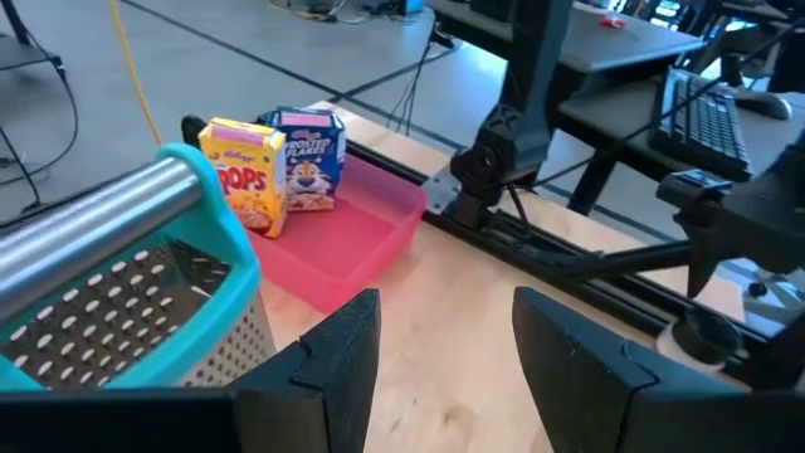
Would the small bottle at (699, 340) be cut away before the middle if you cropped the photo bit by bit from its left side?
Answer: No
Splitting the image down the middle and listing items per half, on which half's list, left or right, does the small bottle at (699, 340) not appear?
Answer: Left
